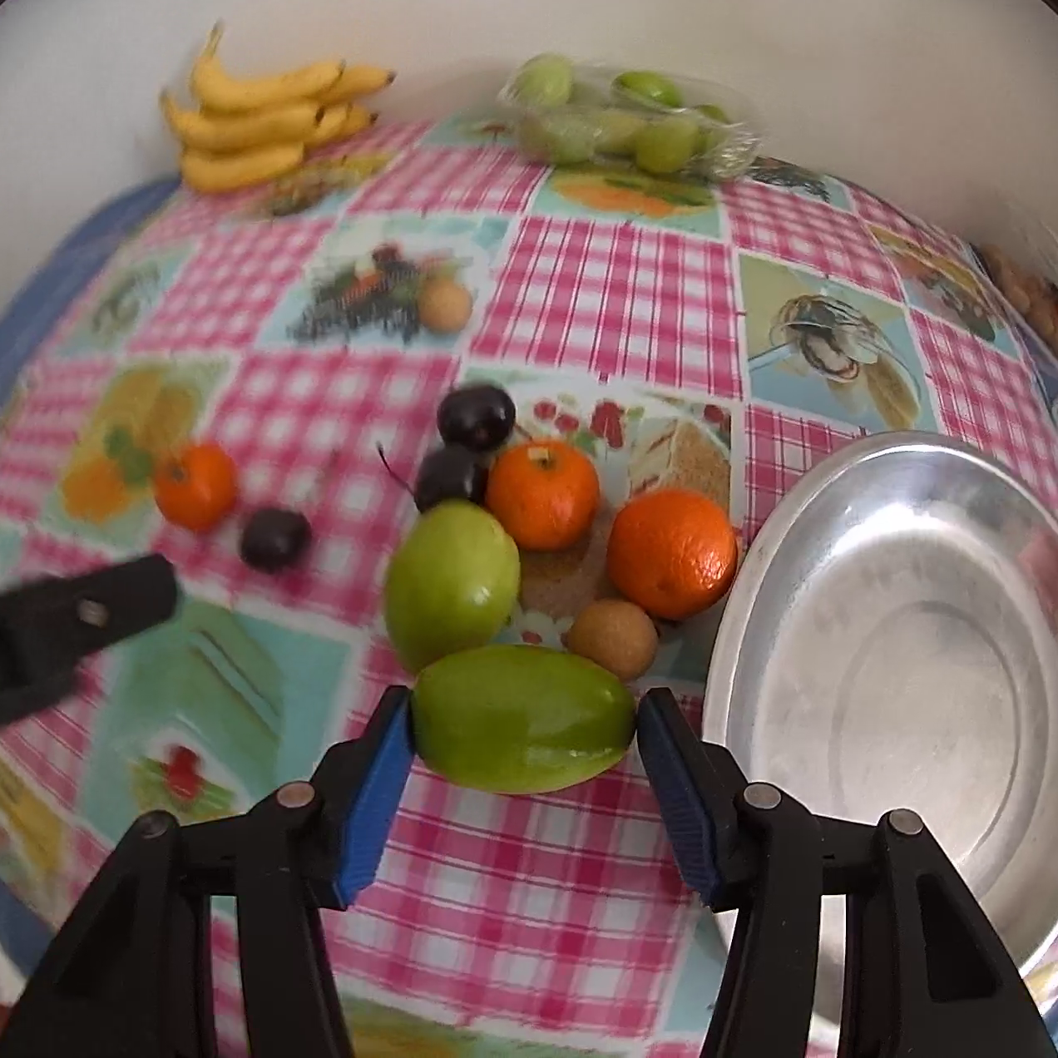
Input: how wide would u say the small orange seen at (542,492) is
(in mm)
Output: 35mm
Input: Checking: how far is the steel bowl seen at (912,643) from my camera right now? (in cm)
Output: 15.8cm
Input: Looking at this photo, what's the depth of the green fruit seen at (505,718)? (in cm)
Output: 10.8cm
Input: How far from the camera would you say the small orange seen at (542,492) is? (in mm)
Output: 156mm
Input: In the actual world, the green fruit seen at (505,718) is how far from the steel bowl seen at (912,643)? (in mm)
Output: 166mm
